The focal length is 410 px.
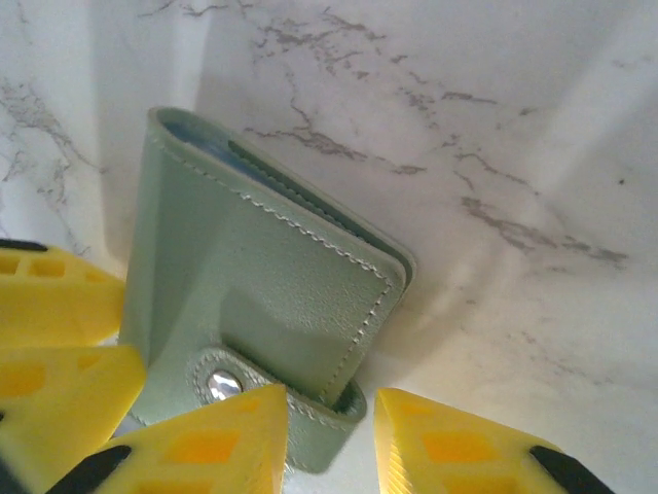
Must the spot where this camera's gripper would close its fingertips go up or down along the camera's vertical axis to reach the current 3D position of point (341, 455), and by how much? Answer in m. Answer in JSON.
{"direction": "down", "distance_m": 0.026}

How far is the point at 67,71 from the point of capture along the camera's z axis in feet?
0.438

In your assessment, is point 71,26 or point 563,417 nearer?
point 563,417

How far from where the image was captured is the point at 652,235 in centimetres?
6.7

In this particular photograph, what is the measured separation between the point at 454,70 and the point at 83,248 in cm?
15.5

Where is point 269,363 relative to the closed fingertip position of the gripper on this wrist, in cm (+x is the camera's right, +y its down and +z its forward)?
(-1.5, -0.8, 0.6)

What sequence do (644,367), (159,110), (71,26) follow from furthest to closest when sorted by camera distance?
(71,26), (159,110), (644,367)

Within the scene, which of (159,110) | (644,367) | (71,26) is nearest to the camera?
(644,367)

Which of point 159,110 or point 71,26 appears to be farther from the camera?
point 71,26

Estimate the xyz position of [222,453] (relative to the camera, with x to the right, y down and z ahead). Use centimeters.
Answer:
(-1.7, 3.3, 6.5)

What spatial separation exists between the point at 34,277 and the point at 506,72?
14.4 cm

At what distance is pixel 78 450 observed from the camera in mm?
99

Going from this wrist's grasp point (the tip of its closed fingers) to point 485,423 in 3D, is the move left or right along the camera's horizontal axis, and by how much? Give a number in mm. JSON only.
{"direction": "right", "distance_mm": 27}

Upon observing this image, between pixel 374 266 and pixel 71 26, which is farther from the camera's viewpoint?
pixel 71 26

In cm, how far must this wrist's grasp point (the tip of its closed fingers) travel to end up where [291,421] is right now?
1.3

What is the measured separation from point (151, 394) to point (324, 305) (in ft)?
0.236

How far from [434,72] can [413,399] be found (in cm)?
6.4

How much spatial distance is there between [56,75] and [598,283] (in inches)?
6.70

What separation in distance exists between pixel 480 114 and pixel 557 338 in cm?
4.6

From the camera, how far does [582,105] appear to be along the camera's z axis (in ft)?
0.219

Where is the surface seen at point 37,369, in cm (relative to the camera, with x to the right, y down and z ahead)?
(-7.3, 3.0, 10.1)

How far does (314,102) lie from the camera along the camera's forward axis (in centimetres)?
9.2

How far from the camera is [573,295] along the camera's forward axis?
0.076 metres

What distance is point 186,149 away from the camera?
0.090 m

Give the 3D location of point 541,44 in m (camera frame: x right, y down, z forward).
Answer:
(0.036, -0.034, 0.067)

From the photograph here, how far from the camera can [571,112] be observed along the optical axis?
0.068 meters

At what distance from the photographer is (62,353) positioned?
0.107m
